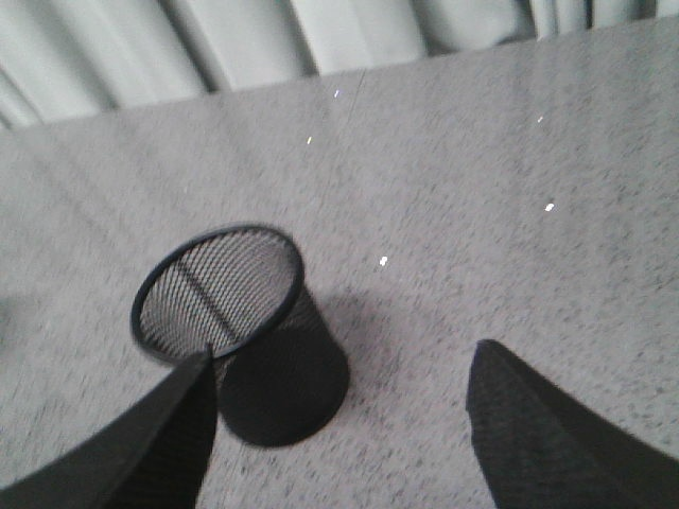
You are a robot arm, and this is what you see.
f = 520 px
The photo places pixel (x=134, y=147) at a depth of 62 centimetres.
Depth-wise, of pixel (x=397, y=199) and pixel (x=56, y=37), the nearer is pixel (x=397, y=199).
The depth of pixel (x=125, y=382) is 36 centimetres.
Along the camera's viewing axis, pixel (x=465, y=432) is 27 centimetres out.
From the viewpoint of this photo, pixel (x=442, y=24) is 61 centimetres away.
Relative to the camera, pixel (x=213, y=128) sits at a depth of 60 centimetres.
